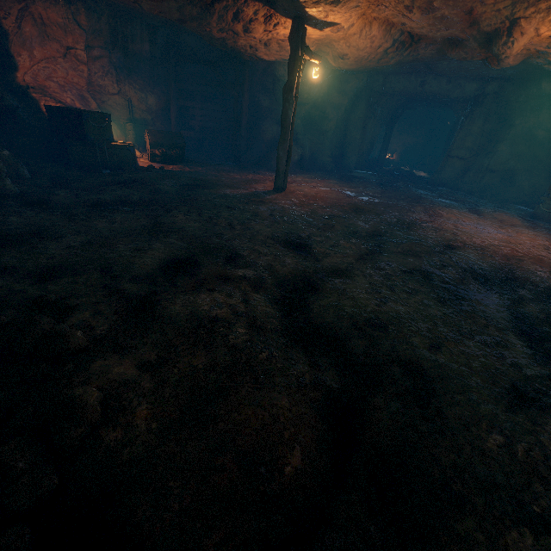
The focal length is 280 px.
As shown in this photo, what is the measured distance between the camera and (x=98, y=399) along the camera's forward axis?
2.00 metres

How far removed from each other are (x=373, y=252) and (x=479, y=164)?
13.6m

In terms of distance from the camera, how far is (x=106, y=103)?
13.0 m

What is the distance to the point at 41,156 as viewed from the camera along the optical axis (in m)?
9.72

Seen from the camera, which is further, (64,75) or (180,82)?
(180,82)

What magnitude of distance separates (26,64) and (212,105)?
6920 mm

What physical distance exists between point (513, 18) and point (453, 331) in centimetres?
865

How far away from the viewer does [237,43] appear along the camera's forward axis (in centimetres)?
970

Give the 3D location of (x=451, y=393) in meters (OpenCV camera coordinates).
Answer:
(1.75, 1.17, 2.74)

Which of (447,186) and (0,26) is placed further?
(447,186)

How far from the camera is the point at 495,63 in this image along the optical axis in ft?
29.8

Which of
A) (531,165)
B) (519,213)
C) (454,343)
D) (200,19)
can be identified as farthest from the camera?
(531,165)

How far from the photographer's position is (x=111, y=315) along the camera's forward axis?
9.65 ft

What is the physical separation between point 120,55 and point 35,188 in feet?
30.9

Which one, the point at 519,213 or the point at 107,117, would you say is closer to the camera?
the point at 107,117

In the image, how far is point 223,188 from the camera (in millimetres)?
9336

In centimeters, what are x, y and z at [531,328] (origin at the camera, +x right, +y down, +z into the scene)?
(378, 78, 407)

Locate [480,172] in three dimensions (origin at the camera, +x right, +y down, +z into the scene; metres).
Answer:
(10.89, -5.46, 14.62)

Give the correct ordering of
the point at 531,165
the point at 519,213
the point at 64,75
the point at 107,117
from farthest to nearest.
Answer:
the point at 531,165
the point at 519,213
the point at 64,75
the point at 107,117

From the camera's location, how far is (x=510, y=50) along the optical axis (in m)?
7.66

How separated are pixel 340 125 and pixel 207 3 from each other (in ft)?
38.9

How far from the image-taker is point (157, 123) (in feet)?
47.4

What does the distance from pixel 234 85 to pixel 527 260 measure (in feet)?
43.6
